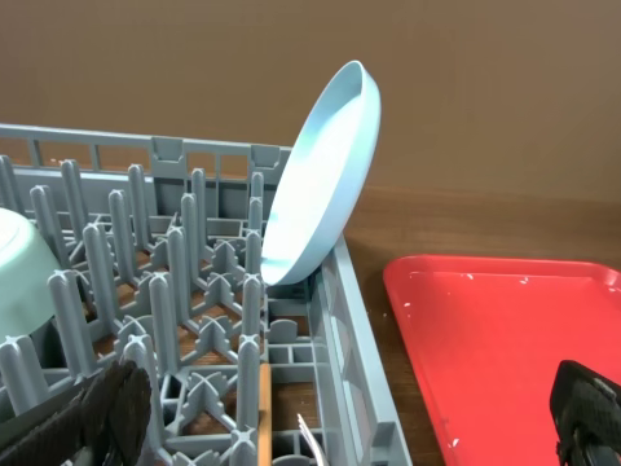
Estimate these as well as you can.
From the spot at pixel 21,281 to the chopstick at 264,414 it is 0.157 m.
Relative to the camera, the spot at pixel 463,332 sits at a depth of 0.363 m.
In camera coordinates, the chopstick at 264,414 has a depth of 0.243 m.
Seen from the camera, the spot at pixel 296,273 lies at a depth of 0.279 m.
